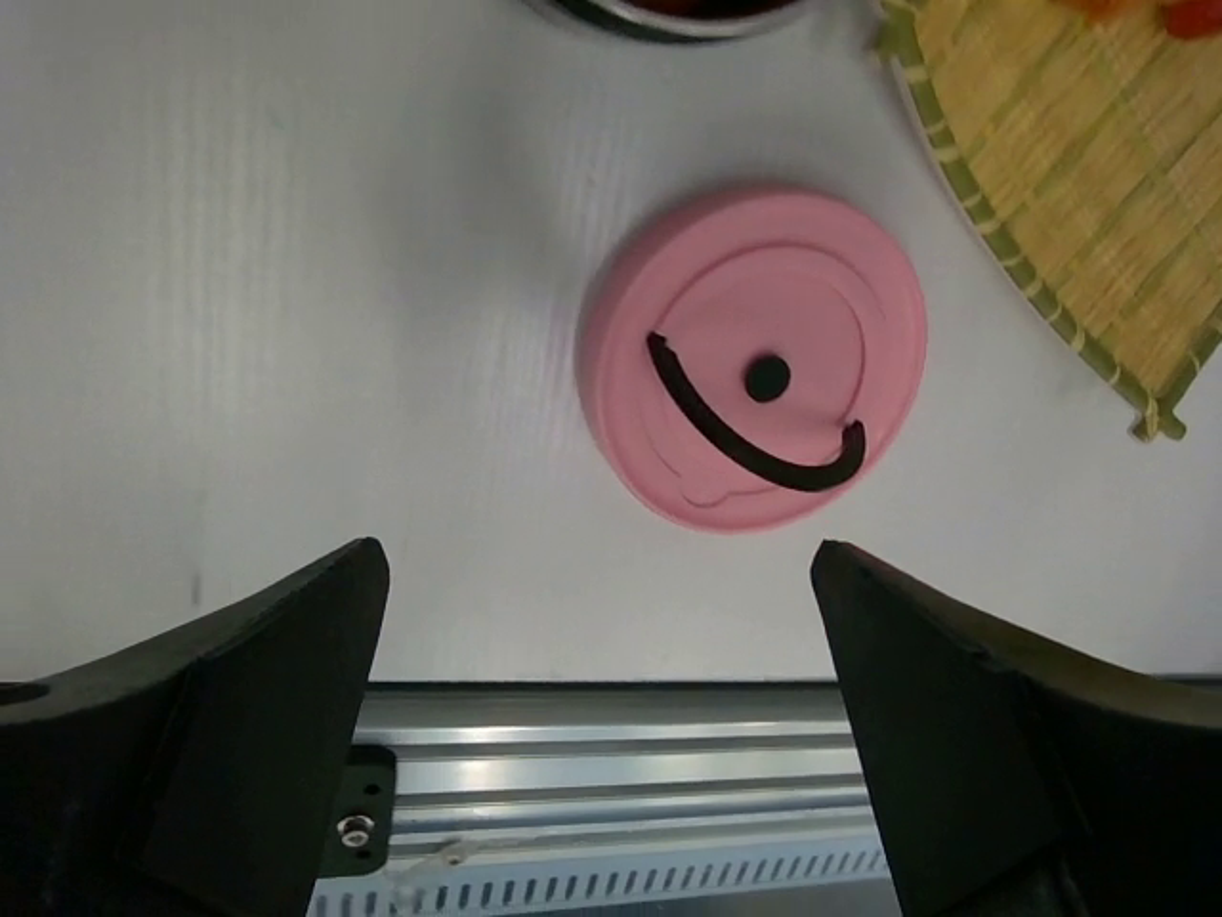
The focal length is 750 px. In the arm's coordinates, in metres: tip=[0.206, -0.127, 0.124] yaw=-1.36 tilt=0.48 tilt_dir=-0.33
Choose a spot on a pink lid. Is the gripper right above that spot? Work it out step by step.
Pink lid: at (802, 306)
Where the gripper would land: (519, 373)
Error right in the picture: about 0.093 m
Error up in the picture: about 0.022 m
Picture right, in the arm's axes = (cos(yaw), sin(yaw)) = (cos(-1.36), sin(-1.36)) = (0.209, -0.978)
Picture up, in the arm's axes = (-sin(yaw), cos(yaw)) = (0.978, 0.209)
Move = error right * picture right + error up * picture up = 0.093 * (0.209, -0.978) + 0.022 * (0.978, 0.209) = (0.041, -0.086) m
Target = tip + move = (0.206, -0.127) + (0.041, -0.086) = (0.247, -0.213) m
Length of the move = sqrt(0.041^2 + (-0.086)^2) = 0.095 m
Lined up (within 0.02 m)? 0.095 >= 0.02, so no
